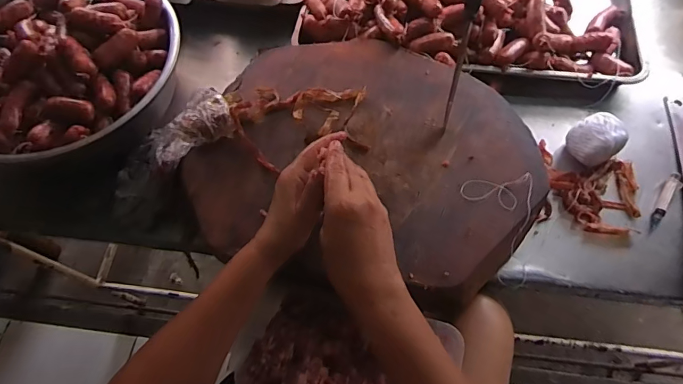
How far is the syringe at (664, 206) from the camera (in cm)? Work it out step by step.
Edges: (681, 177), (648, 230)
Actual size ≈ 8.8 cm
Size in pixels = √((681 − 648)² + (230 − 177)²) = 62 px
Focal length ≈ 420 px
Depth = focal length × actual size / size in pixels = 420 × 8.8 / 62 = 59.6 cm
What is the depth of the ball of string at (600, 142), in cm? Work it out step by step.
Edges: (571, 156), (621, 120)
Actual size ≈ 8.9 cm
Size in pixels = √((621 − 571)² + (156 − 120)²) = 62 px
Depth = focal length × actual size / size in pixels = 420 × 8.9 / 62 = 60.3 cm
